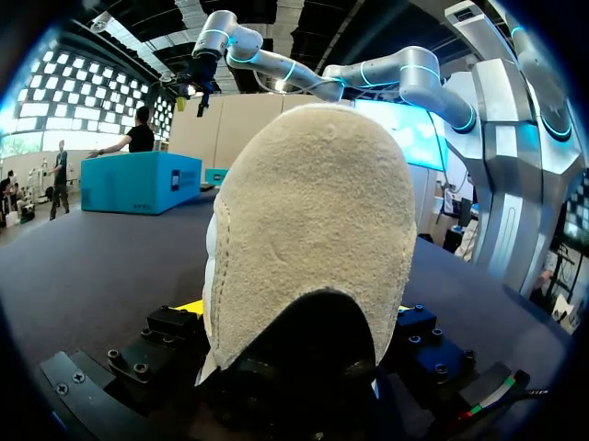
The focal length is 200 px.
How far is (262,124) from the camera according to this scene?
6.834 ft

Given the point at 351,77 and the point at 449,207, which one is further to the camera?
the point at 449,207

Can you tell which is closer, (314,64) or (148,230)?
(148,230)

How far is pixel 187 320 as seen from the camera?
65mm

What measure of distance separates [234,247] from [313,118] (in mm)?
46

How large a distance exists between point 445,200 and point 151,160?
3278mm

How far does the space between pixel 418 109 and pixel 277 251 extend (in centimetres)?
216.9

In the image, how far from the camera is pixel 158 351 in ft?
0.147

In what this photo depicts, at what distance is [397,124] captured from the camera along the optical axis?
5.183 feet

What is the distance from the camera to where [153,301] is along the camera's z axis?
0.392 feet

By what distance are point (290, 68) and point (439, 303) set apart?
76.2 cm

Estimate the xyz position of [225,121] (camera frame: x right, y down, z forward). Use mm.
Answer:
(-851, -1286, 2081)

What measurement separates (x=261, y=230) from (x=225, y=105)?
2.632m

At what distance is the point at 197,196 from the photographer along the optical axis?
64.6cm

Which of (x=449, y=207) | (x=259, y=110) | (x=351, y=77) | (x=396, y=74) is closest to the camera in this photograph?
(x=396, y=74)

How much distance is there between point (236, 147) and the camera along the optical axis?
7.094 ft

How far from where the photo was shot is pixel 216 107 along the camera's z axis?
2.034 meters

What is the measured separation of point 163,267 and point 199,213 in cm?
26.6

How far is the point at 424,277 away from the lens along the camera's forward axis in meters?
0.216

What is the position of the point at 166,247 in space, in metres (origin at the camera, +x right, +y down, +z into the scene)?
(-0.170, 0.031, 0.220)

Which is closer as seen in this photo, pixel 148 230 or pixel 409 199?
pixel 409 199

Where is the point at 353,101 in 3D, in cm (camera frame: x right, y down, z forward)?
(68.7, -140.0, 181.3)

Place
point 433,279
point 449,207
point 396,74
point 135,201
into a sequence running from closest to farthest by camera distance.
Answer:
point 433,279
point 135,201
point 396,74
point 449,207
